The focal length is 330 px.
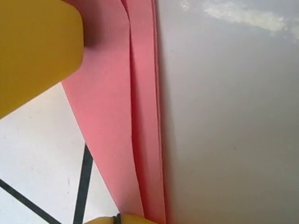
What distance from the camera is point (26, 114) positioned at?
111 mm

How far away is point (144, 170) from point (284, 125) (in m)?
0.037

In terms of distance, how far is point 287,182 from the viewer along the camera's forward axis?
7.3 cm

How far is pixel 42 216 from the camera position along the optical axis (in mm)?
120

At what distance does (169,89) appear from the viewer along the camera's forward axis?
0.267 ft

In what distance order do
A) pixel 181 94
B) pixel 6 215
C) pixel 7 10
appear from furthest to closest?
pixel 6 215 > pixel 181 94 > pixel 7 10

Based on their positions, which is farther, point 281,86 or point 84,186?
point 84,186

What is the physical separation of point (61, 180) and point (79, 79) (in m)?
0.039

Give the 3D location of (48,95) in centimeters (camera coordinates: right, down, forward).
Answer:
(-3.3, -0.5, 10.3)

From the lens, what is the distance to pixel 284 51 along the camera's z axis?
0.221 ft

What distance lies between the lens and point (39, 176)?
115 millimetres

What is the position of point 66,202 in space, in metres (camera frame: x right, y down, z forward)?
(-0.029, 0.032, 0.111)

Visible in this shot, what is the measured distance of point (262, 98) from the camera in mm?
72

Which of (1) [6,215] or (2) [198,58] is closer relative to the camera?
(2) [198,58]

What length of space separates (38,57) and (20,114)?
0.171 ft

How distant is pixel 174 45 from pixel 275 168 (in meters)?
0.035

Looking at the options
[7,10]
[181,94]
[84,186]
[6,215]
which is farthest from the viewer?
[6,215]

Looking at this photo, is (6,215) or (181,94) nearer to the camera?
(181,94)

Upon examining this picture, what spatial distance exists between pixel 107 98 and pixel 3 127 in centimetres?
5.5

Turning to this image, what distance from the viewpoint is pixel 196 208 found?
86 millimetres

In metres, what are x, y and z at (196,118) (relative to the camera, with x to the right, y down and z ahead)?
(0.011, 0.002, 0.080)

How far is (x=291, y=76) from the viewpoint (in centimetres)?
6.8
